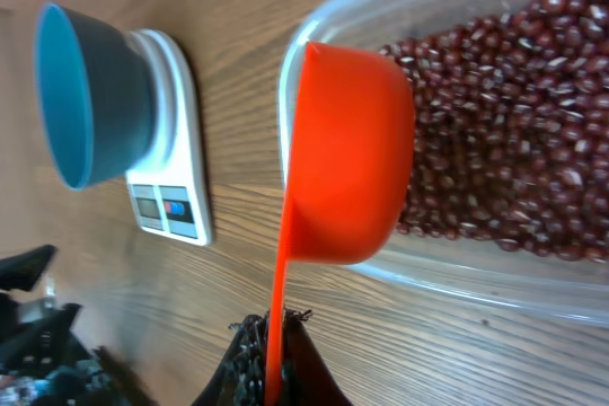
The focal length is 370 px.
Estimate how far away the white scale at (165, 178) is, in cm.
37.7
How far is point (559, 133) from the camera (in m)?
0.135
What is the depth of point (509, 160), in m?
0.146
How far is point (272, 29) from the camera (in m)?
0.273
